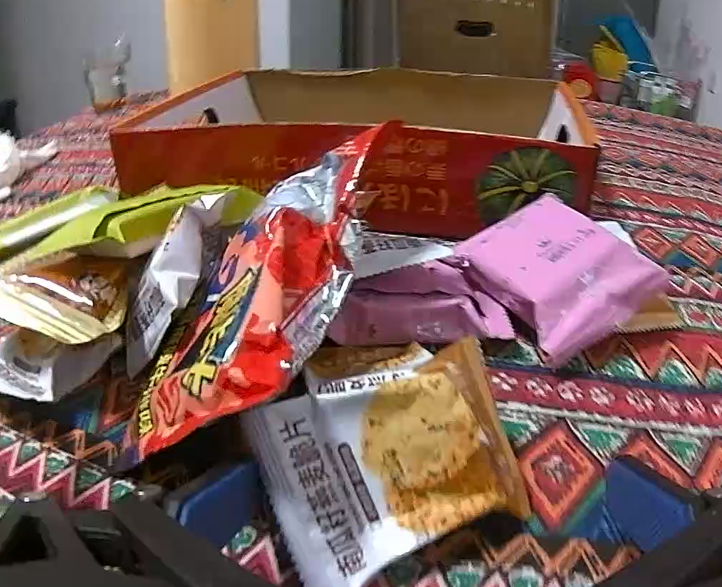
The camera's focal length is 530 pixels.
the depth at the spot at pixel 676,112?
(A) 1725 mm
(B) 3165 mm
(C) 5807 mm
(D) 940 mm
=> A
the depth at the spot at pixel 567,179?
(A) 139 mm
(B) 571 mm
(C) 68 mm
(D) 281 mm
=> D
the depth at the spot at pixel 678,66?
(A) 1951 mm
(B) 4270 mm
(C) 408 mm
(D) 892 mm
=> A
the depth at the spot at pixel 342,461?
(A) 150 mm
(B) 302 mm
=> A
the depth at the spot at pixel 549,58?
(A) 628 mm
(B) 3878 mm
(C) 2114 mm
(D) 1152 mm
=> D
